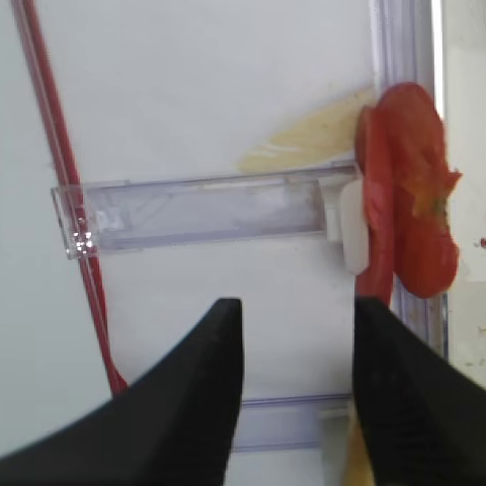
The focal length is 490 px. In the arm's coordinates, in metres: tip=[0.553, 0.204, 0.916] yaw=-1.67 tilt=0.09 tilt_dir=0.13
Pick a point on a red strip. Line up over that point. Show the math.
Red strip: at (27, 22)
Where the gripper would land: (301, 198)
Error right in the picture ≈ -0.127 m
Error up in the picture ≈ 0.085 m
Picture right, in the arm's axes = (cos(yaw), sin(yaw)) = (cos(-1.67), sin(-1.67)) = (-0.099, -0.995)
Picture up, in the arm's axes = (-sin(yaw), cos(yaw)) = (0.995, -0.099)
Move = error right × picture right + error up × picture up = -0.127 × (-0.099, -0.995) + 0.085 × (0.995, -0.099) = (0.097, 0.118) m
New position = tip + move = (0.553, 0.204) + (0.097, 0.118) = (0.650, 0.322) m
Length of the move = √(0.097² + 0.118²) = 0.153 m
Lined up already (within 0.02 m)? 0.153 ≥ 0.02, so no
